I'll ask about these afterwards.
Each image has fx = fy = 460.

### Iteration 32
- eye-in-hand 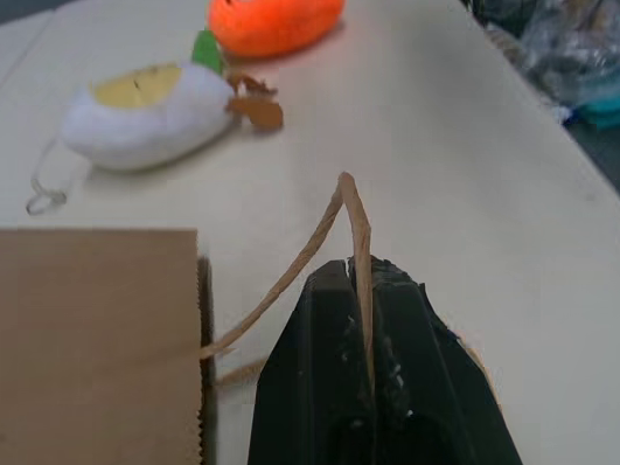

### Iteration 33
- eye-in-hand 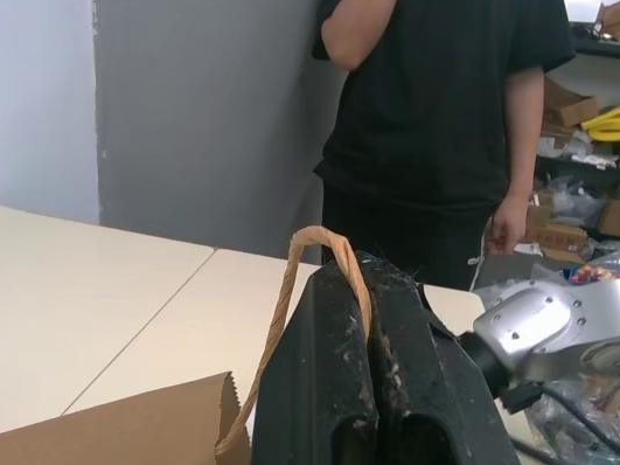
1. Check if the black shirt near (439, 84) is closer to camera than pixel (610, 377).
No
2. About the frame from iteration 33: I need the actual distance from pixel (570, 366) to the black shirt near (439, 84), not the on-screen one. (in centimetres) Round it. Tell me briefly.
Pixel (570, 366) and the black shirt near (439, 84) are 68cm apart.
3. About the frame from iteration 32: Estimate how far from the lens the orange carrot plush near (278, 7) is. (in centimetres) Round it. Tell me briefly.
From where the picture was taken, the orange carrot plush near (278, 7) is about 29cm away.
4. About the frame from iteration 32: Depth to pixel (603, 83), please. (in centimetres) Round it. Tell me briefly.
The camera sees pixel (603, 83) at a depth of 99cm.
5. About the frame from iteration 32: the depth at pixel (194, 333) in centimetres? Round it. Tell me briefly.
The camera sees pixel (194, 333) at a depth of 16cm.
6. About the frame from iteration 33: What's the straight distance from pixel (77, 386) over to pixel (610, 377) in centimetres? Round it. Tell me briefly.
The real-world distance between pixel (77, 386) and pixel (610, 377) is approximately 40cm.
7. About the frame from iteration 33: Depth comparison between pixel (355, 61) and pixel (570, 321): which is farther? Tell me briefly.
As for pixel (355, 61) and pixel (570, 321), the farther away is pixel (355, 61).
